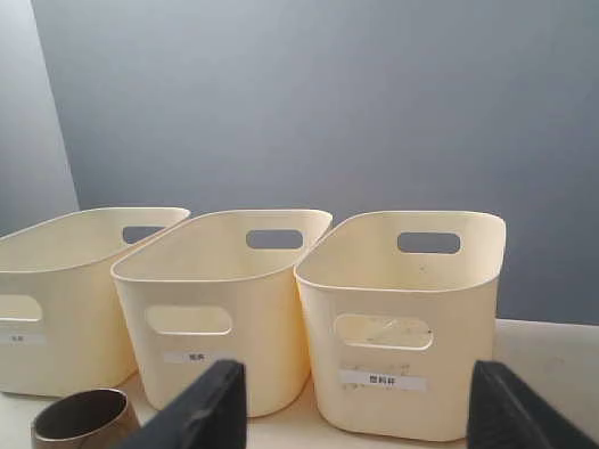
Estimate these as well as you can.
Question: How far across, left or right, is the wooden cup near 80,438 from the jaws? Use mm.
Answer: Close to 189 mm left.

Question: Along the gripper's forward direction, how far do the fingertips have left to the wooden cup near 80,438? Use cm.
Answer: Looks like 21.7 cm.

